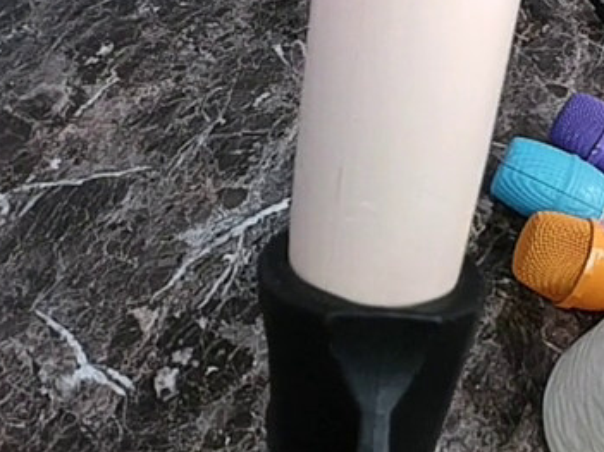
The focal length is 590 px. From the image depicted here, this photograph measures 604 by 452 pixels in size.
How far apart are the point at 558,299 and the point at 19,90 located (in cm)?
37.2

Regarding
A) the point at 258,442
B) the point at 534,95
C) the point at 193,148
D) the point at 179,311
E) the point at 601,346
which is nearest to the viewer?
the point at 601,346

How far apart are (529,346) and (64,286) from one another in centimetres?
24.5

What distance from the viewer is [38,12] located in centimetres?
43.6

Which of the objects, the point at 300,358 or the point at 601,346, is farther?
the point at 601,346

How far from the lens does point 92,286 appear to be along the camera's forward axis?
298 millimetres

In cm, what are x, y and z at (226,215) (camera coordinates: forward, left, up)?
(32.4, 4.2, 0.6)

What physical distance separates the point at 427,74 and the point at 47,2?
0.466m

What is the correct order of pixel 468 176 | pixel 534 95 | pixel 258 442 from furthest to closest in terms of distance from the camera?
pixel 534 95 > pixel 258 442 > pixel 468 176

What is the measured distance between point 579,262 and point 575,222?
0.073 feet

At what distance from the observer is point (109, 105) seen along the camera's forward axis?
0.373 metres

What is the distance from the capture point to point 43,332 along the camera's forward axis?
0.282 m

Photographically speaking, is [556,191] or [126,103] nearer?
[556,191]

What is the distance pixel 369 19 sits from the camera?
0.076 m

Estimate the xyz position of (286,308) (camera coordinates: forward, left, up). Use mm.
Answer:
(94, 3, -13)

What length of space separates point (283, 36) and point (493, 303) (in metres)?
0.243

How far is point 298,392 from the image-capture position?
3.87 inches

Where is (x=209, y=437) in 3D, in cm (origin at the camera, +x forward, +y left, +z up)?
(25.6, 4.4, -9.5)

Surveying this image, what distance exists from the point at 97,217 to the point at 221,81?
0.126 m

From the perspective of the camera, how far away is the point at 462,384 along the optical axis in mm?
271

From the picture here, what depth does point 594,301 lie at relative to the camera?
269mm

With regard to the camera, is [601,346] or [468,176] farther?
[601,346]

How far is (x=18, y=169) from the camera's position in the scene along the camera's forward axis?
343mm
